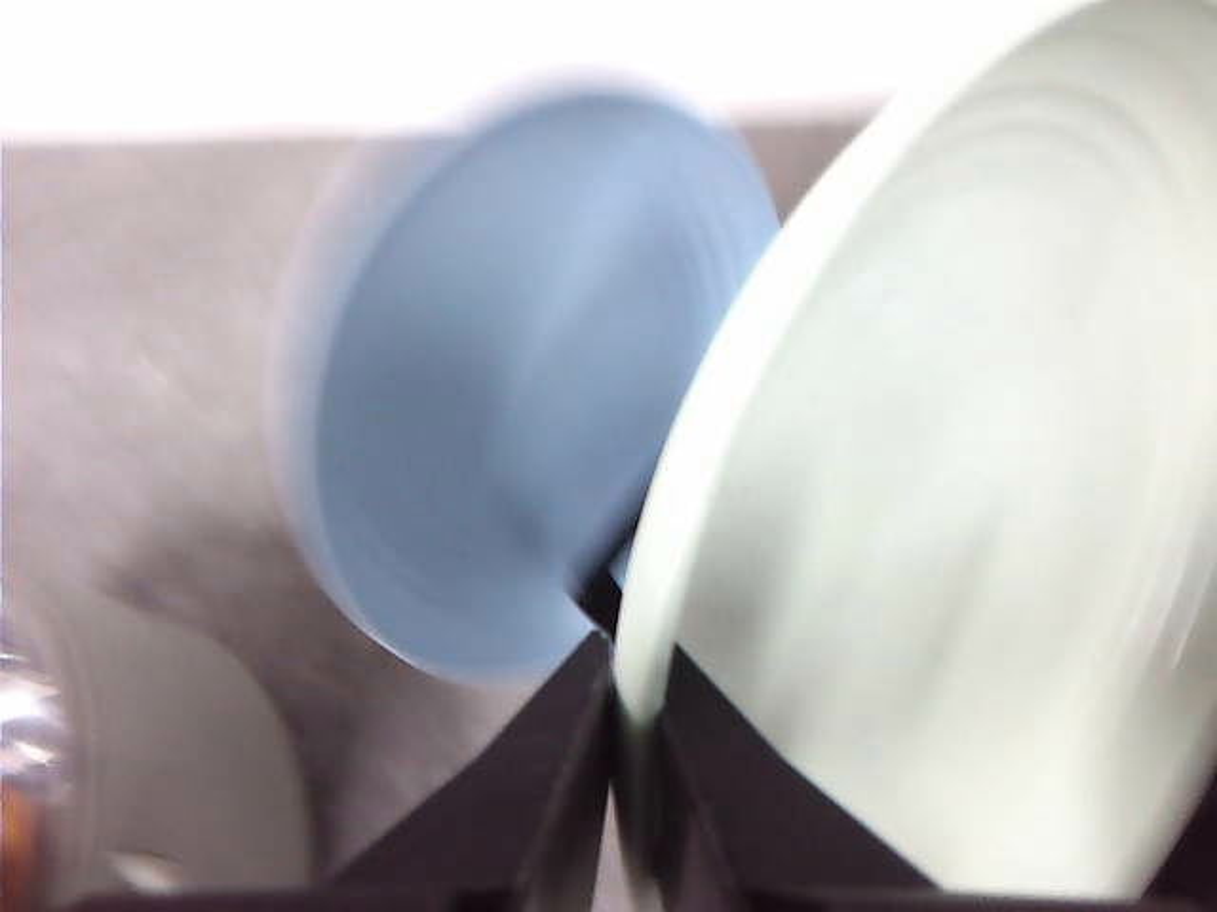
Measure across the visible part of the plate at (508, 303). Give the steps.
Physical size ≈ 17.9 cm
Opposite edges: (358, 622), (607, 91)
Size in pixels = √((607 − 358)² + (622 − 91)²) = 586 px
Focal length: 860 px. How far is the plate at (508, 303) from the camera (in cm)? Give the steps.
Depth = focal length × physical size / size in pixels = 860 × 17.9 / 586 = 26.3 cm
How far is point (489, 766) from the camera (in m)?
0.086
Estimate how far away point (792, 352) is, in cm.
14.0
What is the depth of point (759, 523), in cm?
15.1
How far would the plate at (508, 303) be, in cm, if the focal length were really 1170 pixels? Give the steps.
Depth = focal length × physical size / size in pixels = 1170 × 17.9 / 586 = 35.7 cm
